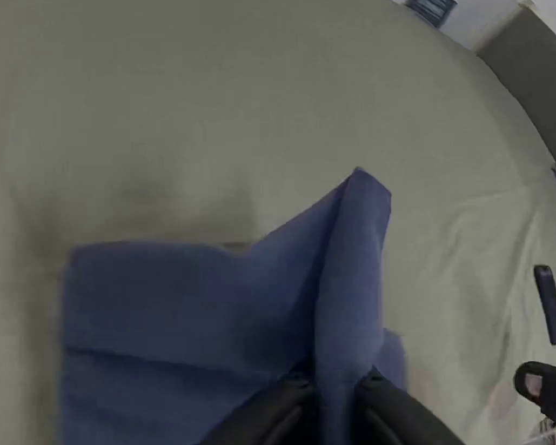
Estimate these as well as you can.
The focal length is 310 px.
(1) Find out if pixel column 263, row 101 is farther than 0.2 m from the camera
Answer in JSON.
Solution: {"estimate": true}
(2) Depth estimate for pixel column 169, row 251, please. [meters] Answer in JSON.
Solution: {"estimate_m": 0.185}
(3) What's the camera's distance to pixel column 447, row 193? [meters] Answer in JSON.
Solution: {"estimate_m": 0.363}
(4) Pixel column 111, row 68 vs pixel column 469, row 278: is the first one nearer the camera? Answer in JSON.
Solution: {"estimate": true}
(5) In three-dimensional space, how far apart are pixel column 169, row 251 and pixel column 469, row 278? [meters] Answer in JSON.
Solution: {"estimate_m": 0.325}
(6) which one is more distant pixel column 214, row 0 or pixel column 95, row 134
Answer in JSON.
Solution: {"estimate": "pixel column 214, row 0"}
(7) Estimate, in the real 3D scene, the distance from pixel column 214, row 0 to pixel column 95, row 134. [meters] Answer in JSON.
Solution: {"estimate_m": 0.288}
